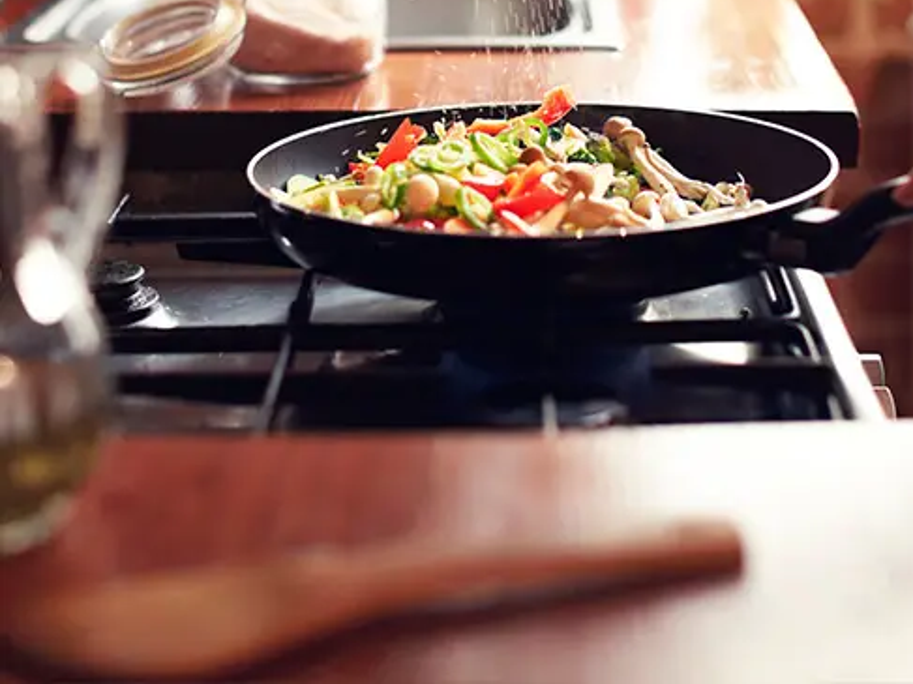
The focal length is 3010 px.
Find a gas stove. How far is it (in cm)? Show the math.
Position in the image: (450, 366)
Edges: (107, 327), (878, 377)
Size in the image = sqrt((878 - 107)^2 + (377 - 327)^2) = 773 px
True size ≈ 36.3 cm
Depth = focal length * true size / size in the image = 3010 * 36.3 / 773 = 141.3 cm
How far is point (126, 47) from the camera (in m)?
1.817
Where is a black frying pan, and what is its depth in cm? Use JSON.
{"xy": [589, 255], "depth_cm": 137.1}
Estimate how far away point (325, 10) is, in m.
1.867
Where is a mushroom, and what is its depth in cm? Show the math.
Position in the image: (668, 171)
Edges: (602, 128), (741, 205)
Size in the image = sqrt((741 - 602)^2 + (205 - 128)^2) = 159 px
True size ≈ 8.2 cm
Depth = focal length * true size / size in the image = 3010 * 8.2 / 159 = 155.2 cm
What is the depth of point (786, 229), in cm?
141.5
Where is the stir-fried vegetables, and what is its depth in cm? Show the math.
Position in the image: (514, 180)
Edges: (274, 192), (739, 180)
Size in the image = sqrt((739 - 274)^2 + (192 - 180)^2) = 465 px
True size ≈ 23.3 cm
Depth = focal length * true size / size in the image = 3010 * 23.3 / 465 = 150.8 cm
